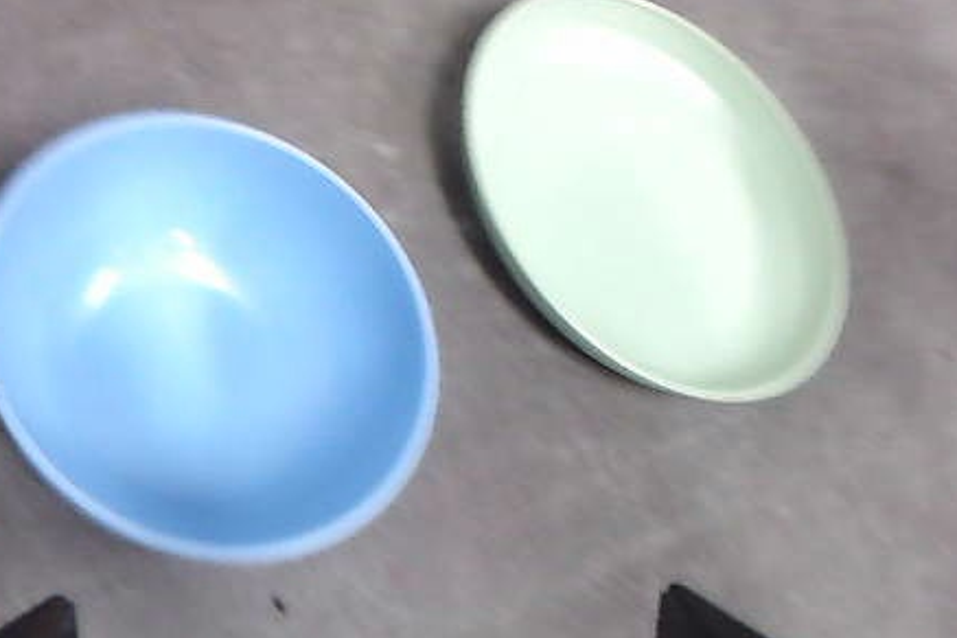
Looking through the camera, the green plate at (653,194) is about 46.4 cm away.
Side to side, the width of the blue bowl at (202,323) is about 14.4 cm.
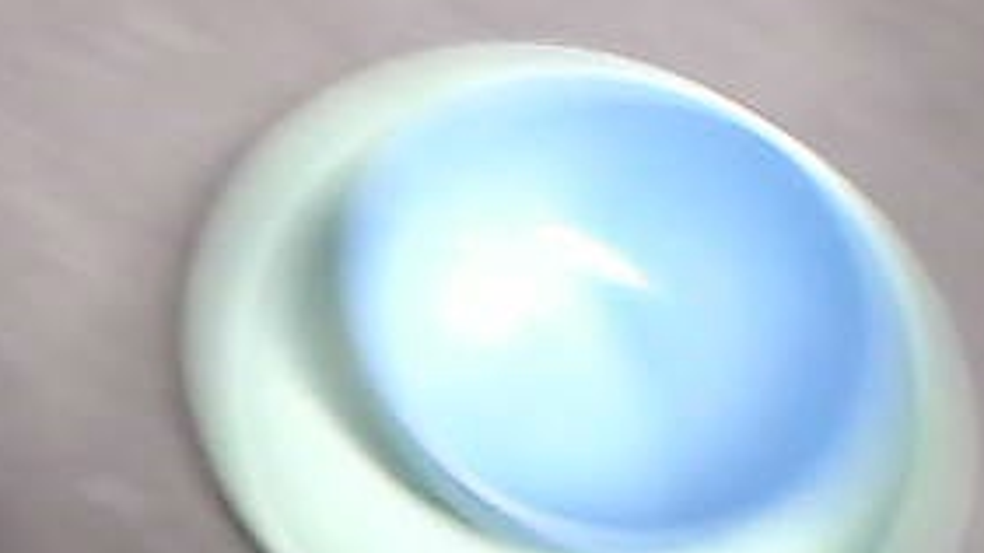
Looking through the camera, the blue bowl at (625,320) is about 45.1 cm away.
